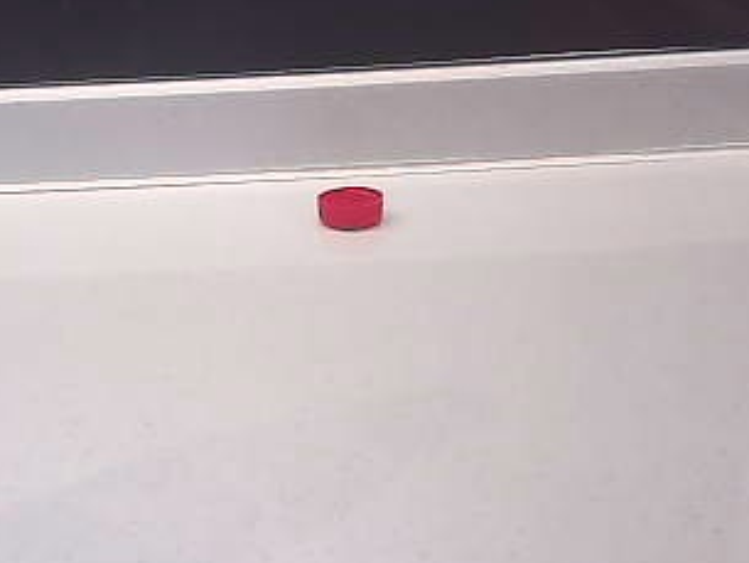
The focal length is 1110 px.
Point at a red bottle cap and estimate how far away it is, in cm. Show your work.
Pixel: (352, 210)
Opposite edges: (318, 210), (384, 210)
Apparent span = 384 - 318 = 66 px
Actual span ≈ 3.3 cm
Distance from the camera = focal length × actual span / apparent span = 1110 × 3.3 / 66 = 55.5 cm
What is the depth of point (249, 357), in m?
0.431
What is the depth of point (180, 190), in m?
0.628
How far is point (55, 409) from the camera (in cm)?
40.1
